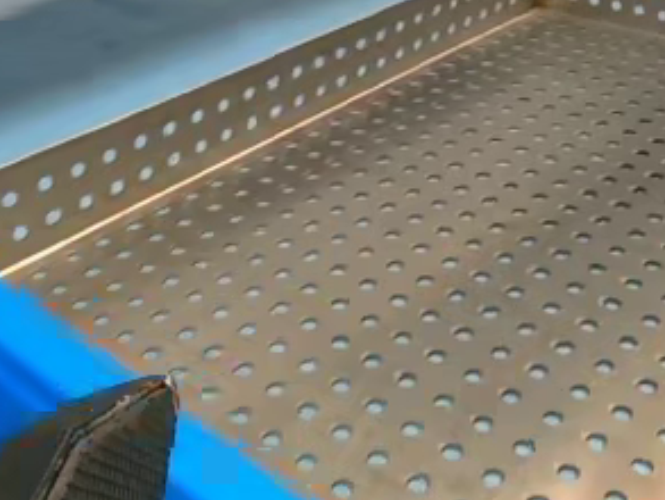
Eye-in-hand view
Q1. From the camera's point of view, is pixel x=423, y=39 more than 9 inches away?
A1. Yes.

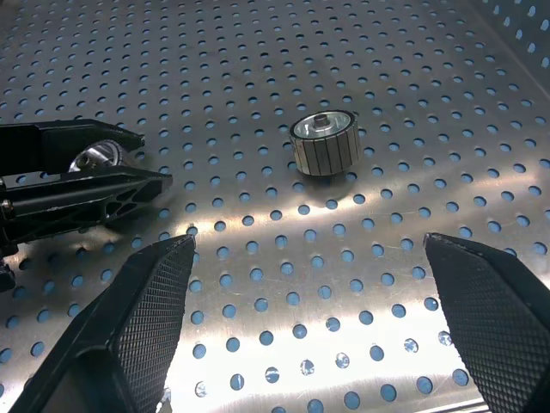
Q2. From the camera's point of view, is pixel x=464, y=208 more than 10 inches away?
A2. No.

